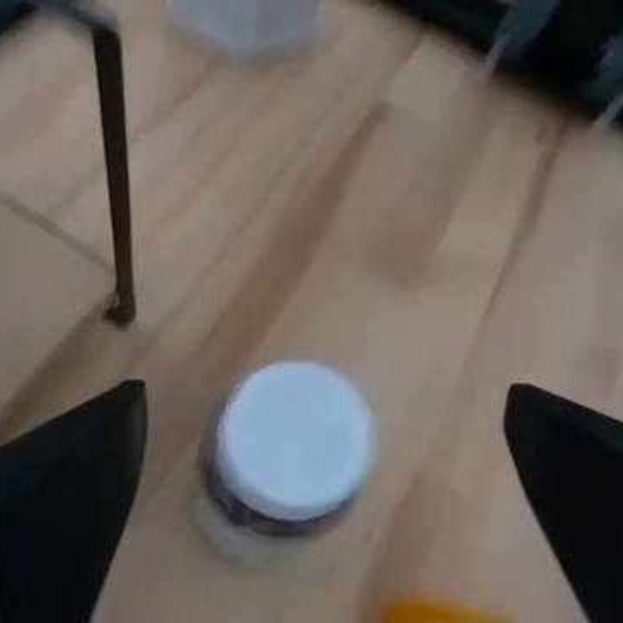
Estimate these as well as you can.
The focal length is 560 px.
Lining the jaws up with the bottle at (x=288, y=454) requires a translation of 10 millimeters to the left and 47 millimeters down.
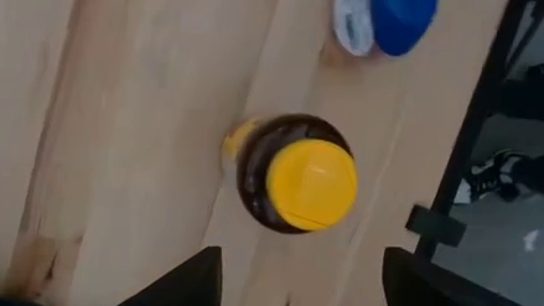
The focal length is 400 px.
Lining the jaws up with the blue bottle at (x=387, y=9) requires a translation of 60 millimeters to the right and 80 millimeters up.
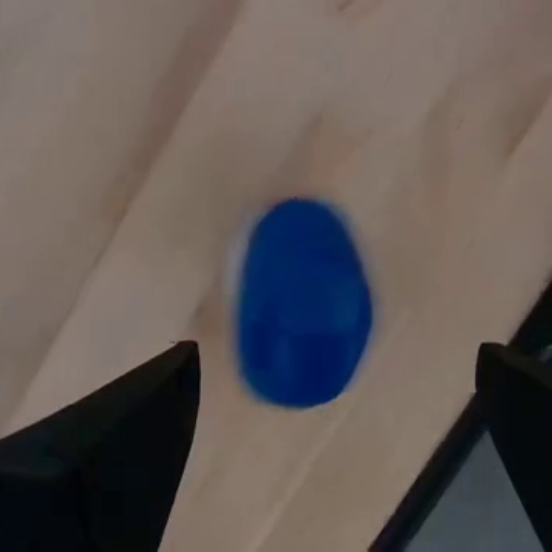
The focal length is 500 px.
Lining the jaws up with the blue-lidded bottle requires a translation of 10 millimeters to the left and 3 millimeters up.
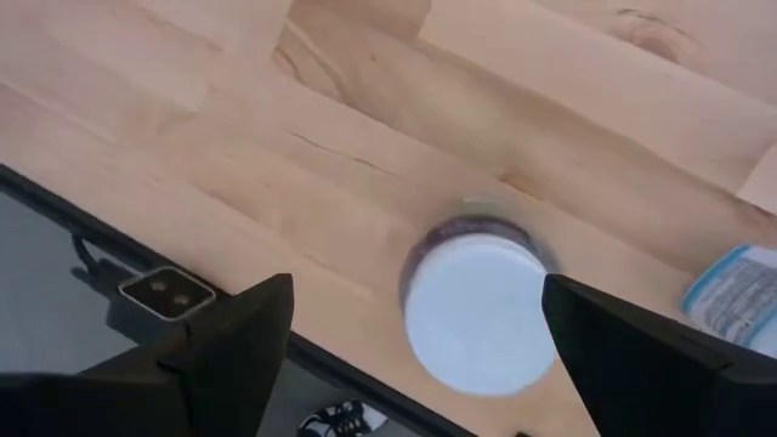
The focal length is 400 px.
Lining the jaws up with the white-capped bottle at (x=476, y=310) requires a translation of 18 millimeters to the right and 14 millimeters down.
